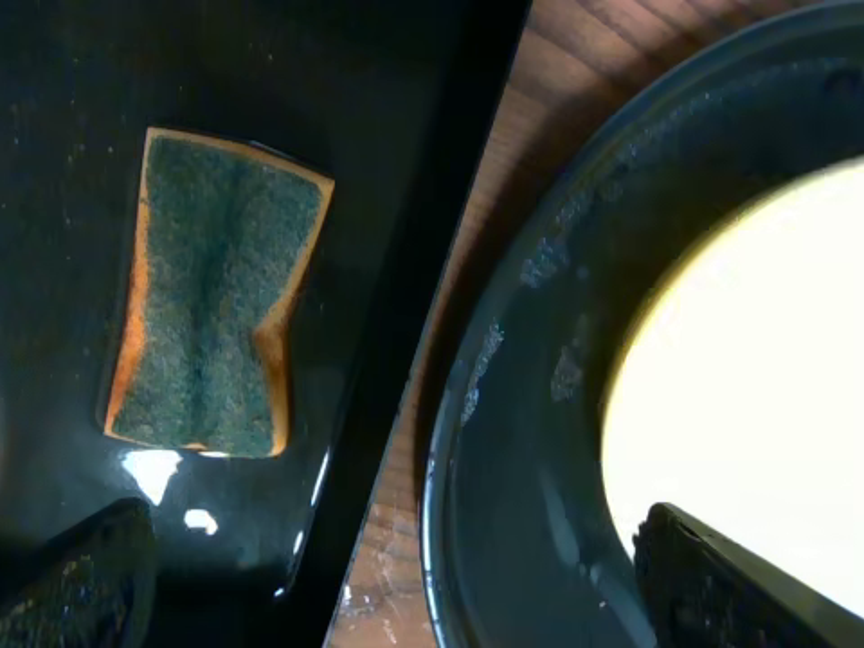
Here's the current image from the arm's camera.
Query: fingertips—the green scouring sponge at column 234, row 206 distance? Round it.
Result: 0.10m
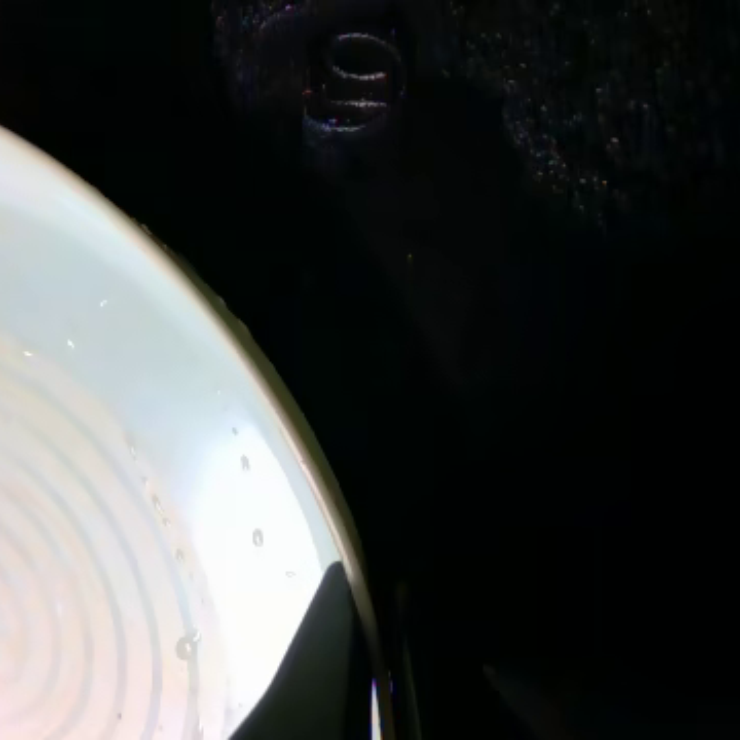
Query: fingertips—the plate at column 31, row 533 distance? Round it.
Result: 0.06m
